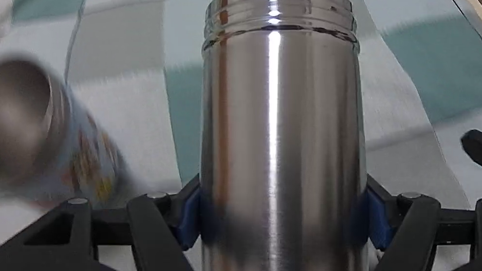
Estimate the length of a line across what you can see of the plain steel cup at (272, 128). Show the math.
True size ~ 5.4 cm
Edge pixels: (202, 127), (363, 130)
Size in the image = sqrt((363 - 202)**2 + (130 - 127)**2) = 161 px
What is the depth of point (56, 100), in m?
0.161
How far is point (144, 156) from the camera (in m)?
0.258
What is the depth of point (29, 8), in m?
0.334
